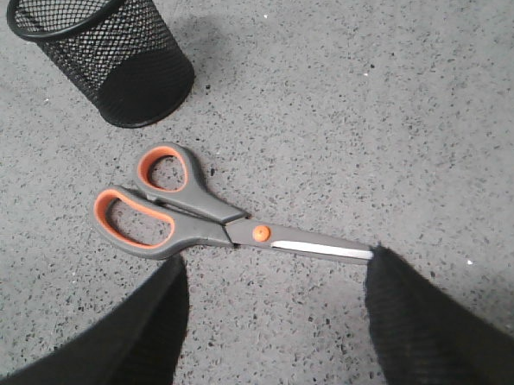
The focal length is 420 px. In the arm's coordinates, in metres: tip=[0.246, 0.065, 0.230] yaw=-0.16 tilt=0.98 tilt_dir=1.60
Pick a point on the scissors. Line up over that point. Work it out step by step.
Scissors: at (204, 220)
Where the gripper would land: (347, 358)
Offset right in the picture ≈ -0.075 m
Offset up in the picture ≈ 0.080 m
Picture right, in the arm's axes = (cos(yaw), sin(yaw)) = (cos(-0.16), sin(-0.16)) = (0.987, -0.159)
Picture up, in the arm's axes = (-sin(yaw), cos(yaw)) = (0.159, 0.987)
Move = offset right × picture right + offset up × picture up = -0.075 × (0.987, -0.159) + 0.080 × (0.159, 0.987) = (-0.061, 0.091) m
Target = tip + move = (0.246, 0.065) + (-0.061, 0.091) = (0.185, 0.156) m
Distance to move = √((-0.061)² + 0.091²) = 0.110 m
Already lined up (within 0.02 m)? 0.110 ≥ 0.02, so no
